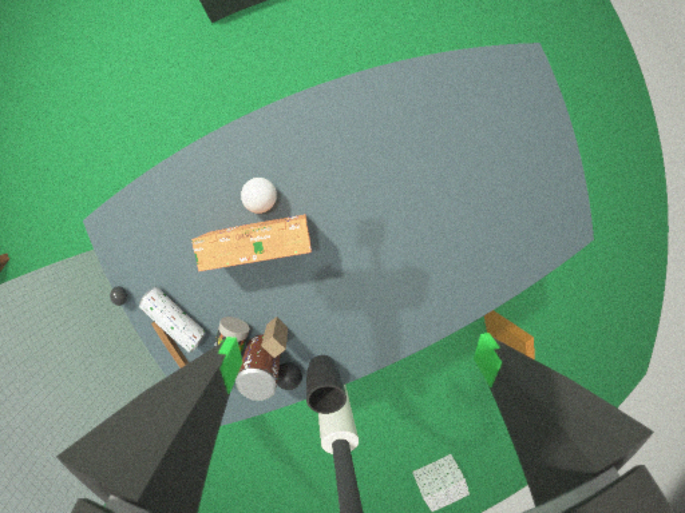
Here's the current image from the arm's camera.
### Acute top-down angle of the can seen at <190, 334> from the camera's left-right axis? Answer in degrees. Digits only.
45

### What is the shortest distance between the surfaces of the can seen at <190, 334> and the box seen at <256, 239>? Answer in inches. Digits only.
4.6

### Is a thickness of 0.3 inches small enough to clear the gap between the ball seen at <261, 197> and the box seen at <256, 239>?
Yes.

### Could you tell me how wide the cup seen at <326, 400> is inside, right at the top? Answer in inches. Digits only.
2.4

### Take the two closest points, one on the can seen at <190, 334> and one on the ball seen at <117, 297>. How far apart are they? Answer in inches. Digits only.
1.7

